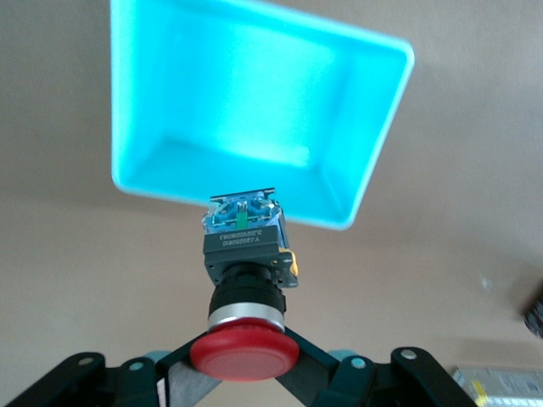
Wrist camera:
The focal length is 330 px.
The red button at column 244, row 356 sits 10.6 cm from the camera.
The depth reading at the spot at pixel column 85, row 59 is 21.8 cm.
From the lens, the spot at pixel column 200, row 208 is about 27.6 cm away.
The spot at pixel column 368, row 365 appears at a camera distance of 11.0 cm.
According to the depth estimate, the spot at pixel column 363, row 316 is 34.8 cm from the camera.
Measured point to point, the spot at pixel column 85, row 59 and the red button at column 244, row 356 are 21.8 cm apart.
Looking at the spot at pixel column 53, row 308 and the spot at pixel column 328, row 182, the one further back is the spot at pixel column 53, row 308.
